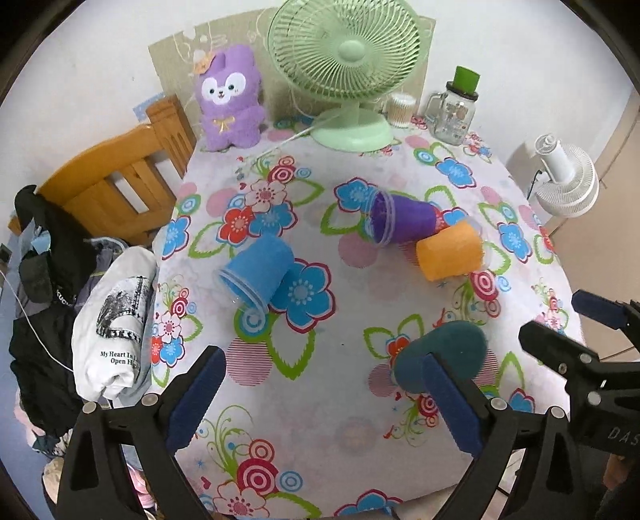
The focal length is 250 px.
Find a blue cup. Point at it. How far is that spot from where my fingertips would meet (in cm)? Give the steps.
Where the fingertips would meet: at (321, 342), depth ≈ 13.1 cm
Blue cup: at (254, 273), depth ≈ 24.8 cm
Forward = object depth − fingertip depth = 24.8 − 13.1 = 11.7 cm
Right of the fingertips ≈ -7.0 cm
Down from the fingertips ≈ -4.0 cm
Distance = √(forward² + right² + down²) = √(11.7² + (-7.0)² + (-4.0)²) = 14.2 cm
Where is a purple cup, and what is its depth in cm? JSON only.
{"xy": [399, 219], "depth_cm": 27.4}
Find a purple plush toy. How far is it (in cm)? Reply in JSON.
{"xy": [227, 89], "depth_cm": 33.1}
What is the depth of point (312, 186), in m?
0.381
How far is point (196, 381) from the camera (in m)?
0.080
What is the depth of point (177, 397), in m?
0.068
